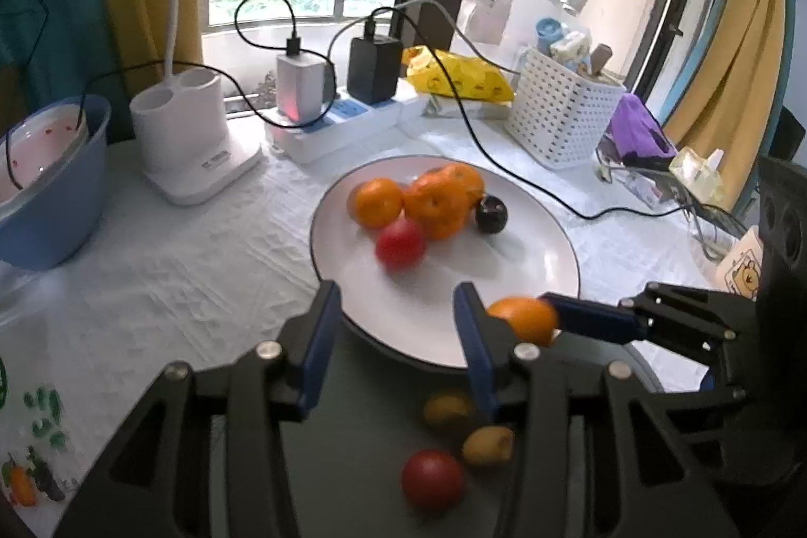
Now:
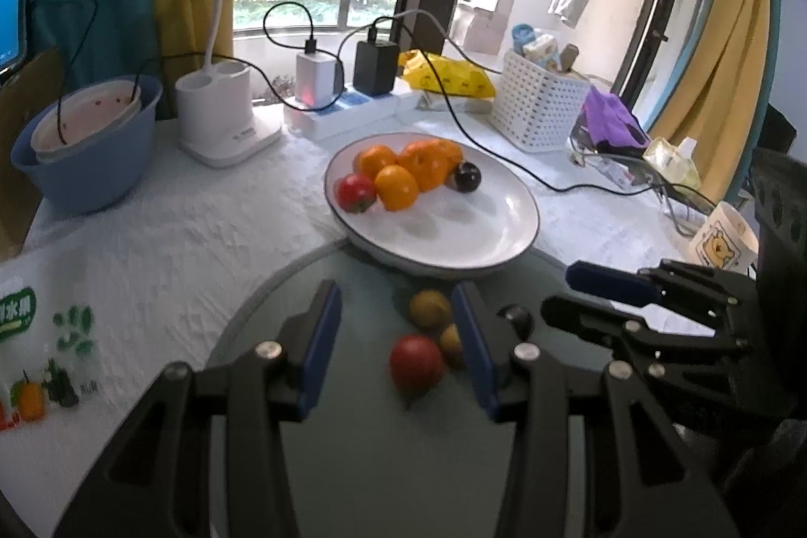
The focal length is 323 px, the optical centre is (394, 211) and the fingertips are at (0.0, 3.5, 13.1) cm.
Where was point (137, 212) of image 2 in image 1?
[95, 268]
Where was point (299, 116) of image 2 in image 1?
[282, 134]
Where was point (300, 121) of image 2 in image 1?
[283, 139]
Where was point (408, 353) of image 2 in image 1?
[423, 474]
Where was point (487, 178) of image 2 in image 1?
[514, 215]
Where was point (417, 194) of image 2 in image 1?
[430, 244]
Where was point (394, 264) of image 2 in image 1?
[404, 362]
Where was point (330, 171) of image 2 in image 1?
[320, 211]
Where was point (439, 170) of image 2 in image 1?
[457, 211]
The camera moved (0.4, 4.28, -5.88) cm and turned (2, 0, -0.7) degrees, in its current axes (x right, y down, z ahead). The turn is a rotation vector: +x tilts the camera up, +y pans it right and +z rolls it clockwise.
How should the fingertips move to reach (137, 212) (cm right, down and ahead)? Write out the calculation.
In image 1: (95, 268)
Lens distortion: too large to triangulate
Depth ≈ 21.1 cm
Right of the camera ≈ -22.0 cm
Down from the camera ≈ 0.1 cm
From the fingertips = (right, down, depth) − fingertips = (-22.0, 0.1, 21.1) − (0.0, 3.5, 13.1) = (-22.0, -3.4, 8.0) cm
Between the fingers? no
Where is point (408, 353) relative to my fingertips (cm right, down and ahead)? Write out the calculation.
In image 1: (423, 474)
Lens distortion: too large to triangulate
Depth ≈ 15.5 cm
Right of the camera ≈ 0.7 cm
Down from the camera ≈ 7.3 cm
From the fingertips = (right, down, depth) − fingertips = (0.7, 7.3, 15.5) − (0.0, 3.5, 13.1) = (0.7, 3.8, 2.4) cm
Between the fingers? no
